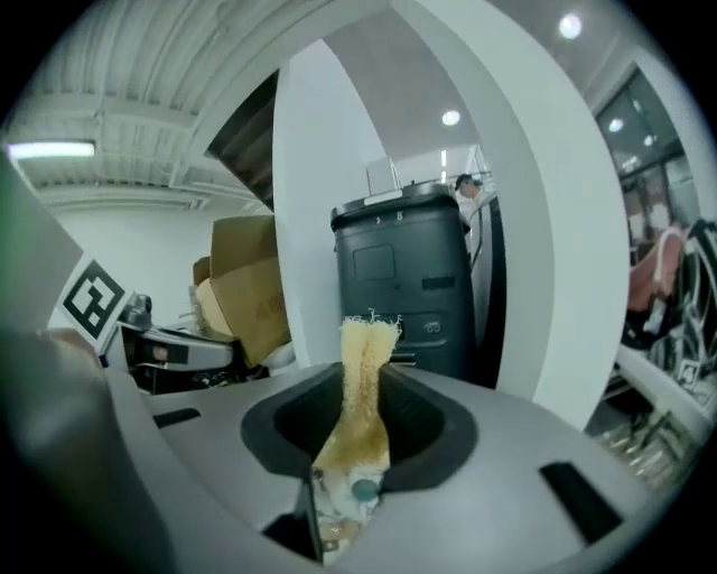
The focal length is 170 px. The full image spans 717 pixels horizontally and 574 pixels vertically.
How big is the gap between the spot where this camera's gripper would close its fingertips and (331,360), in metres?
0.88

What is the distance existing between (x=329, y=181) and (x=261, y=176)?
1563 millimetres

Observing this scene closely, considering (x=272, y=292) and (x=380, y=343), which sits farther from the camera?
(x=272, y=292)

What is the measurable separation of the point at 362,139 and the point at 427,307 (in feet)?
6.98

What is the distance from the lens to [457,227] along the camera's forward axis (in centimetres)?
53.4

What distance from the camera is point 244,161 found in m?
1.61

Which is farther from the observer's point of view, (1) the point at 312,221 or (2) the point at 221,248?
(1) the point at 312,221

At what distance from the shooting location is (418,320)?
58.0 centimetres

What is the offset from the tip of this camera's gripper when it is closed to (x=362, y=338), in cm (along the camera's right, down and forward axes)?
(0.9, -1.7, 0.3)

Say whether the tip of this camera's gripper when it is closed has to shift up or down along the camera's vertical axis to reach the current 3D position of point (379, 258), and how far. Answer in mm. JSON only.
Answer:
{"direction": "up", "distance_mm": 146}

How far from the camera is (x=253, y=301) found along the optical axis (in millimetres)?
747

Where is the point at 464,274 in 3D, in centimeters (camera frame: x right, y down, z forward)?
(36.8, -3.5, 53.6)

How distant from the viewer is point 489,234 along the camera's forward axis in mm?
659

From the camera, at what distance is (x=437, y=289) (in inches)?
21.68

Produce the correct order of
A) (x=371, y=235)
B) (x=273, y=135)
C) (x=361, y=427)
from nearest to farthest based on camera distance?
(x=361, y=427) < (x=371, y=235) < (x=273, y=135)

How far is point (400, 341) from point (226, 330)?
2.533ft

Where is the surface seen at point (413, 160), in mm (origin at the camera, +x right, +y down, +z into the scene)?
(1566, -3520, 4090)

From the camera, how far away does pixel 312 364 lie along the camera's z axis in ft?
2.49

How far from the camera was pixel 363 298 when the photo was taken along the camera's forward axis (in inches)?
25.55

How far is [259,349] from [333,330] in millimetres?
405

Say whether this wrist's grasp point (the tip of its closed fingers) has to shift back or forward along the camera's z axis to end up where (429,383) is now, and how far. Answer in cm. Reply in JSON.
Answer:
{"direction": "back", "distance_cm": 3.3}

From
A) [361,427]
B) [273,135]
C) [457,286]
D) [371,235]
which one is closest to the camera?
[361,427]

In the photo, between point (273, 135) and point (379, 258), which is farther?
point (273, 135)

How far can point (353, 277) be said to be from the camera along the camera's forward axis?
0.66 metres

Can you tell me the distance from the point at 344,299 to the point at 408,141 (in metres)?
4.75

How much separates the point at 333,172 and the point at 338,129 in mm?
571

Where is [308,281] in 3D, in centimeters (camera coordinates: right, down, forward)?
(-24.3, -1.0, 79.5)
